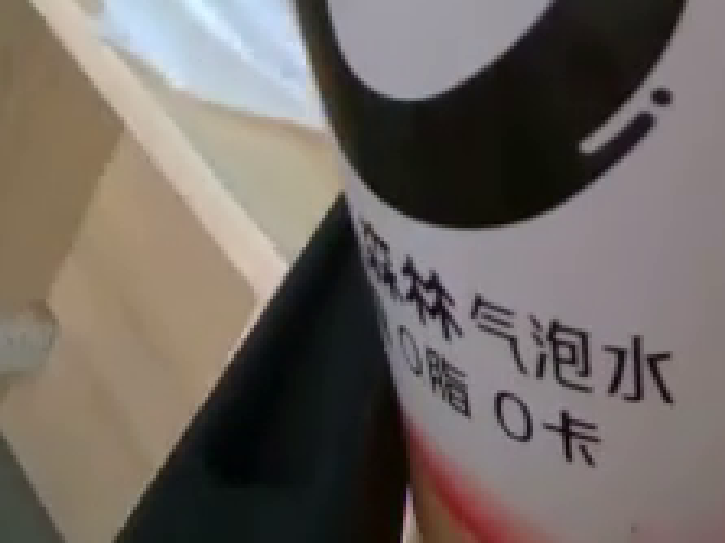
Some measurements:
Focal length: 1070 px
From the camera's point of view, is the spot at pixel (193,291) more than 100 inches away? No
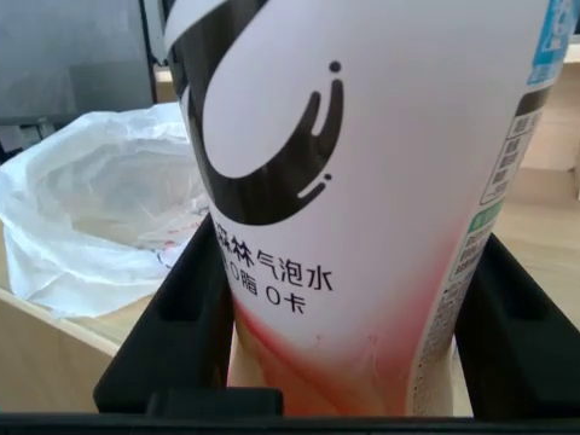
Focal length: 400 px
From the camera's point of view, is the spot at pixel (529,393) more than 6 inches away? No
